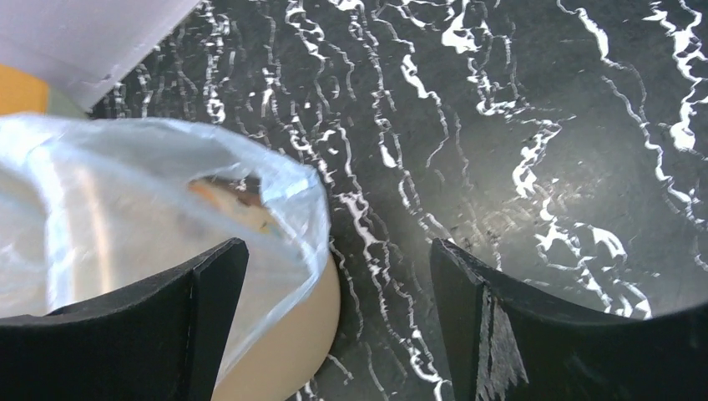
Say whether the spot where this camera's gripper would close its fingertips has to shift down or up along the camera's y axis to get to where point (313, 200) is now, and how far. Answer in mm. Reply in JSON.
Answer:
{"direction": "up", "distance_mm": 21}

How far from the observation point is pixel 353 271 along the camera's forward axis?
35.9cm

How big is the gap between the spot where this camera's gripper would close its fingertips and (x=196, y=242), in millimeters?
100

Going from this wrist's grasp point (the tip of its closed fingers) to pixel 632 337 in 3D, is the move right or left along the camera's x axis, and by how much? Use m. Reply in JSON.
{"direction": "right", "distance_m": 0.043}

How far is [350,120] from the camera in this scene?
38.4cm

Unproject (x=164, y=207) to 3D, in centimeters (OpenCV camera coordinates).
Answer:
(-10.5, 0.2, 20.0)

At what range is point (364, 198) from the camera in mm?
364

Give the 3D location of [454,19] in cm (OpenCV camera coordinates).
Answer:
(9.6, -17.7, 34.5)

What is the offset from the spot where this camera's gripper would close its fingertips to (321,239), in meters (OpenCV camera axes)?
(-0.014, 0.006, 0.097)

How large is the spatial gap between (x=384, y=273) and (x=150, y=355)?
0.906 ft

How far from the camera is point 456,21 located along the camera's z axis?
34.4 cm

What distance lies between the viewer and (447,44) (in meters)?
0.345

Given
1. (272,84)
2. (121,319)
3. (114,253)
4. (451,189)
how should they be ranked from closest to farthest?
(121,319)
(114,253)
(451,189)
(272,84)

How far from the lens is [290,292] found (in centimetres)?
23.3

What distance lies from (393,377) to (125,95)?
23.22 inches

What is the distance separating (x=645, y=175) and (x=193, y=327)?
0.310 metres

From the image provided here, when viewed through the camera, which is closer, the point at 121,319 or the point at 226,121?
the point at 121,319

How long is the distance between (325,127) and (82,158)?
0.807ft

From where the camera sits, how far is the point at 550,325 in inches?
2.41

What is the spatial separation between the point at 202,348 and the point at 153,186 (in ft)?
0.409

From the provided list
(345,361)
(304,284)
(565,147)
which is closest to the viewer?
(304,284)

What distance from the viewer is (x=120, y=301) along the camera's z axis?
81 millimetres

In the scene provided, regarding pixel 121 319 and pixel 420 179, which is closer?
pixel 121 319

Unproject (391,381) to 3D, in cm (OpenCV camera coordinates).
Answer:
(3.4, 16.1, 32.7)

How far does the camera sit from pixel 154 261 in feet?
0.626

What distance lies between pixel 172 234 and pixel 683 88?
358 millimetres
